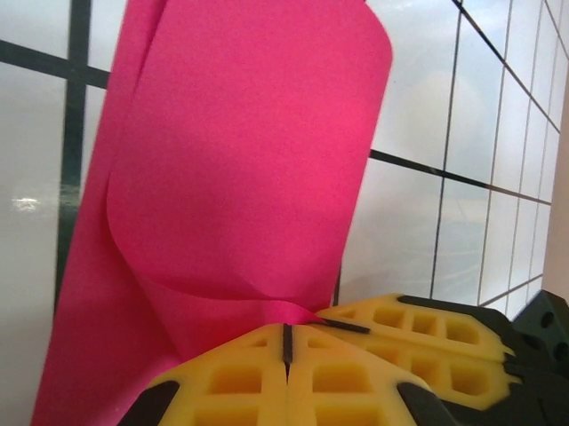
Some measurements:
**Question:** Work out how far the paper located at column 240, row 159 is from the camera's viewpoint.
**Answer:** 10.4cm.

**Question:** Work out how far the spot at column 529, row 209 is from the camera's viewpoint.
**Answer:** 39.4cm.

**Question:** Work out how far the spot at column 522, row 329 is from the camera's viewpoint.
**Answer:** 13.8cm.

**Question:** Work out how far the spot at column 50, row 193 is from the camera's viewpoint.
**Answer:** 7.2cm.

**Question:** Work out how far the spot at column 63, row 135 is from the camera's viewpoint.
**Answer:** 7.3cm.

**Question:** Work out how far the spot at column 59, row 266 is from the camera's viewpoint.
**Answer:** 7.5cm.

